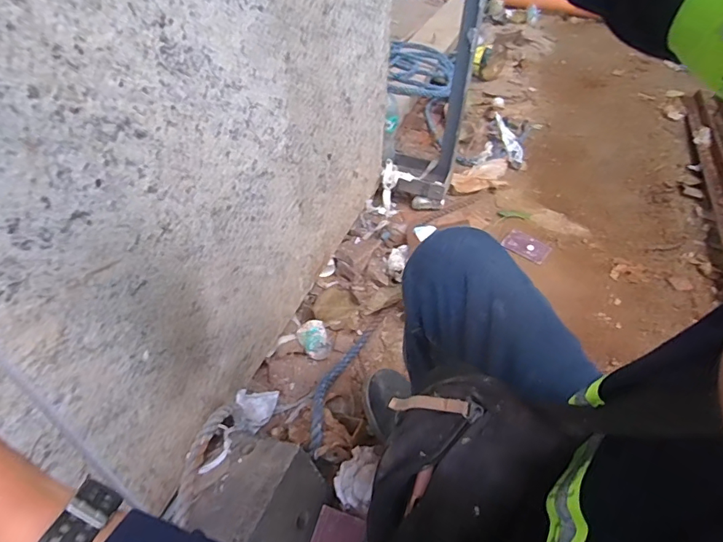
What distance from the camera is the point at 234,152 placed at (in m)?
0.624

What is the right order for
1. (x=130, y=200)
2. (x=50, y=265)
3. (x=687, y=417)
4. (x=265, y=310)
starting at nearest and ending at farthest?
(x=687, y=417)
(x=50, y=265)
(x=130, y=200)
(x=265, y=310)

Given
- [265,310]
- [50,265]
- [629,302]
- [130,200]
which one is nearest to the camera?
[50,265]

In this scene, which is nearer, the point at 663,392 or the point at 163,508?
the point at 663,392

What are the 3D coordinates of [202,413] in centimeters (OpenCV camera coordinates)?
(-26.2, 23.5, 75.4)

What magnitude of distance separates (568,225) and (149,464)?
127.2cm

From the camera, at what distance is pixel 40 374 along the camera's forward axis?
0.433 meters

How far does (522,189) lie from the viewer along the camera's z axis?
60.47 inches

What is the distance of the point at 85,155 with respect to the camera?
1.345 ft

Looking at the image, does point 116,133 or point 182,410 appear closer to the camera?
point 116,133

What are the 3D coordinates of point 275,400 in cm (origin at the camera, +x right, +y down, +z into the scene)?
(-16.7, 25.0, 88.3)

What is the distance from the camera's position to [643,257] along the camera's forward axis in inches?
51.17

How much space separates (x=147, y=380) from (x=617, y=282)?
3.805 feet

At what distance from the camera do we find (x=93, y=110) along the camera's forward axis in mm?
405

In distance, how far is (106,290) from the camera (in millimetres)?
481

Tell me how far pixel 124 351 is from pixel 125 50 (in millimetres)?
323

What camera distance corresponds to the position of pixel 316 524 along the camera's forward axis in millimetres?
715

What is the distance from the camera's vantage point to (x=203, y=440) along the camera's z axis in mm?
650

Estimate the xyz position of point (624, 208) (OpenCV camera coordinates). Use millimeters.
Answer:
(860, -204, 1491)

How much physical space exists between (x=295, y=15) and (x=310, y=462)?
707mm

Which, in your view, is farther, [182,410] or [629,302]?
[629,302]

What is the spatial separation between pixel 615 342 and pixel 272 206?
33.15 inches

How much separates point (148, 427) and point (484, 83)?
1.995m
